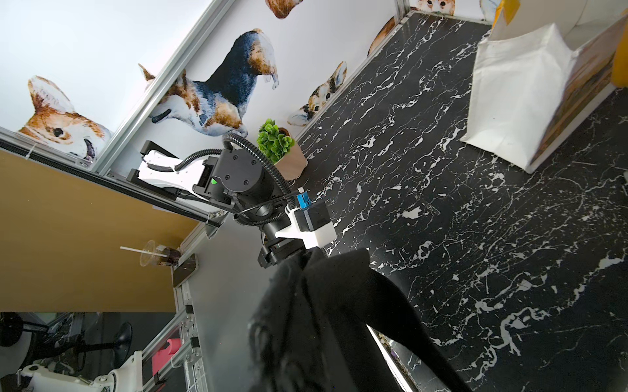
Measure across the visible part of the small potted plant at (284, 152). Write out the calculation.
Real size ~ 18.4 cm
Edge pixels: (261, 126), (301, 172)
Size in pixels = sqrt((301 - 261)**2 + (172 - 126)**2) = 61 px
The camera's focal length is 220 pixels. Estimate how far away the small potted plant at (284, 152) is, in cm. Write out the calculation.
Depth = focal length * real size / size in pixels = 220 * 18.4 / 61 = 66.4 cm
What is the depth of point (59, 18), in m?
0.438
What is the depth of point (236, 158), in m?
0.286
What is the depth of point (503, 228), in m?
0.423
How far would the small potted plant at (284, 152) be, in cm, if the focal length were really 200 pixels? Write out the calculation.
Depth = focal length * real size / size in pixels = 200 * 18.4 / 61 = 60.3 cm
